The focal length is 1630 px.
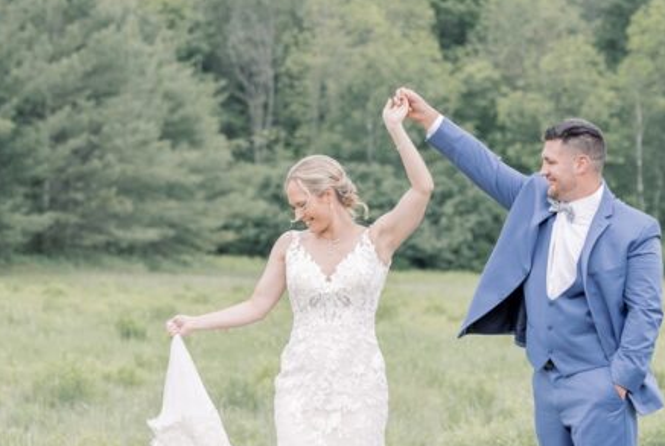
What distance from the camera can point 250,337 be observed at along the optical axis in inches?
957

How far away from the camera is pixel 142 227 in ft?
174

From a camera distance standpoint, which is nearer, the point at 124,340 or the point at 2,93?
the point at 124,340

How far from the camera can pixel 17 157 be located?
163ft

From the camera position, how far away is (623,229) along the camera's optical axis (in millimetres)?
7419

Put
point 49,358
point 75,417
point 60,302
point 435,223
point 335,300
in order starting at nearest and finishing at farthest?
point 335,300
point 75,417
point 49,358
point 60,302
point 435,223

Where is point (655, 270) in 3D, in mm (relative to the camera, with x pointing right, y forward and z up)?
(1462, 7381, -214)

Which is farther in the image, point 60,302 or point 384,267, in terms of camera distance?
point 60,302

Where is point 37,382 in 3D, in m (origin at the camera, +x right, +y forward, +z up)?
(-3.09, 16.98, -1.67)

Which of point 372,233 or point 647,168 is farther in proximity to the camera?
point 647,168

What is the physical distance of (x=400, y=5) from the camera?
229 feet

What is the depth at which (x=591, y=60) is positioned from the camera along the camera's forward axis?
222 feet

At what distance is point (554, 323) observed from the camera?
7508 millimetres

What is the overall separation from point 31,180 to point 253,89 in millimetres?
19833

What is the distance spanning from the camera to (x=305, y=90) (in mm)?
68287

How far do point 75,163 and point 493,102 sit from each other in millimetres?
22593

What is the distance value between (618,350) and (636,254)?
1.47 feet

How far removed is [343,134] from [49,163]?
1776 centimetres

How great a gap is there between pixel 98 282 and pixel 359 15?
2642 centimetres

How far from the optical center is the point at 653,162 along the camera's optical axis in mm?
66032

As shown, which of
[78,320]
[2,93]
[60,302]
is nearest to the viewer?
[78,320]

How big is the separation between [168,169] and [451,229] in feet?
43.5

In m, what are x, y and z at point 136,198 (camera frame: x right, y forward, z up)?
(-6.44, 53.41, 0.80)
